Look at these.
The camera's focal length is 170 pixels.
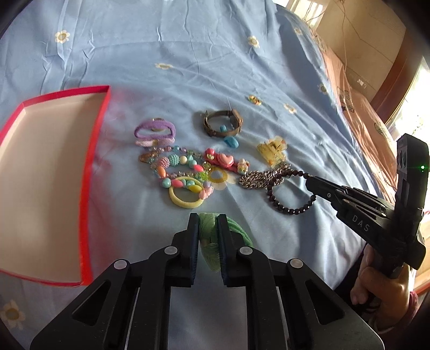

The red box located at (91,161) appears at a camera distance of 149 millimetres.
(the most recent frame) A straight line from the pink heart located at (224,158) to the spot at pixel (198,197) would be 61 millimetres long.
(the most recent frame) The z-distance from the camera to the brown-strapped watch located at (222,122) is 249 millimetres.
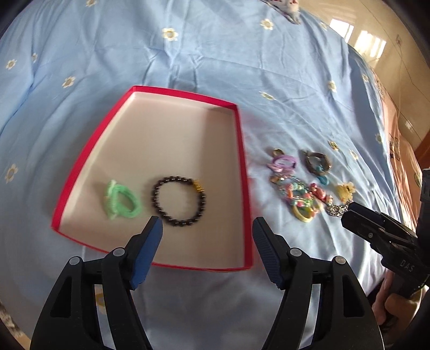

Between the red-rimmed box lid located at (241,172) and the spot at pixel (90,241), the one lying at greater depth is the red-rimmed box lid located at (241,172).
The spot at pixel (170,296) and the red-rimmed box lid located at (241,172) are 173 millimetres apart.
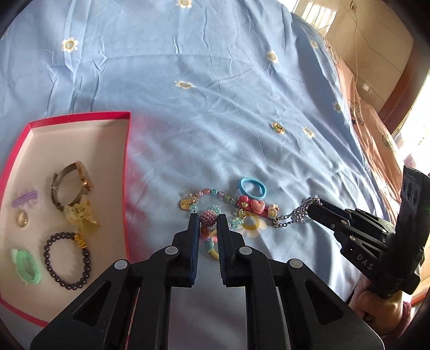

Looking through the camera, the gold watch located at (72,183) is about 157 millimetres away.
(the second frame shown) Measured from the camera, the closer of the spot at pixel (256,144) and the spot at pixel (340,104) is the spot at pixel (256,144).
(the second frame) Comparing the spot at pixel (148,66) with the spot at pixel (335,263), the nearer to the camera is the spot at pixel (335,263).
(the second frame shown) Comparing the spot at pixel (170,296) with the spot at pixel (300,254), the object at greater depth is the spot at pixel (170,296).
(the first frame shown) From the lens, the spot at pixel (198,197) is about 164 millimetres away.
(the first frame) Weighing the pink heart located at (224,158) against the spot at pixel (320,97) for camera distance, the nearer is the pink heart located at (224,158).
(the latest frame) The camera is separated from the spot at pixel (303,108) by 471 millimetres.
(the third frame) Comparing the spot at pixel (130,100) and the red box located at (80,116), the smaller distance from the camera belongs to the red box located at (80,116).
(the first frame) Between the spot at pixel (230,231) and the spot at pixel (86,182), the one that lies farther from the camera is the spot at pixel (86,182).
